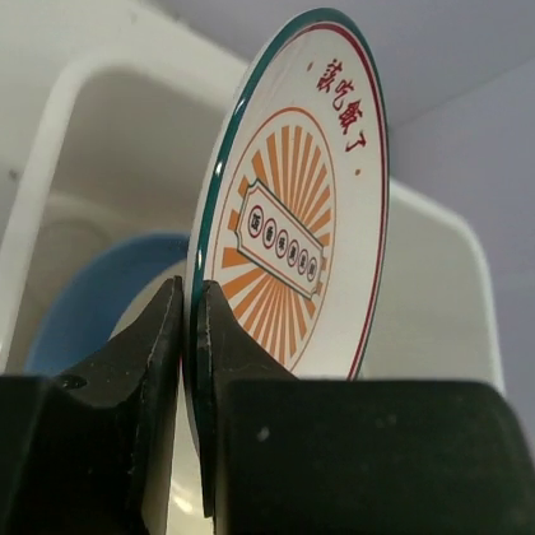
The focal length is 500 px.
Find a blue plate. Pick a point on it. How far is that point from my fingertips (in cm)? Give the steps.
Where the fingertips would meet: at (191, 292), depth ≈ 14.9 cm
Blue plate: at (83, 315), depth ≈ 25.4 cm
Forward = object depth - fingertip depth = 25.4 - 14.9 = 10.5 cm
Right of the fingertips ≈ -6.0 cm
Down from the fingertips ≈ 2.3 cm
Distance = √(forward² + right² + down²) = √(10.5² + (-6.0)² + 2.3²) = 12.3 cm
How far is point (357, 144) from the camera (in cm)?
22.8
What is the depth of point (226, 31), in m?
0.551
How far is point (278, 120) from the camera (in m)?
0.180
